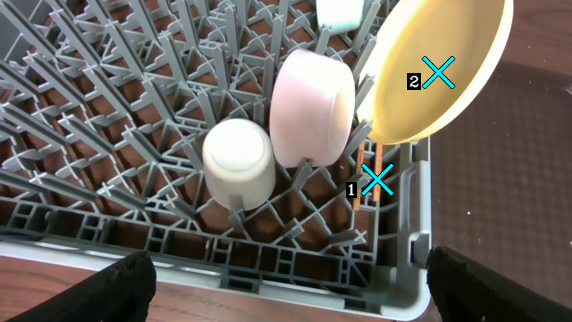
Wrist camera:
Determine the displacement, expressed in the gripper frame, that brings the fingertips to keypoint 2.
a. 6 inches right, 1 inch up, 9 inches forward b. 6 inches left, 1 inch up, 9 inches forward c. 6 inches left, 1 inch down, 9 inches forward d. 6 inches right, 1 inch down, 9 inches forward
a
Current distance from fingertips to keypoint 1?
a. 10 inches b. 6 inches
a
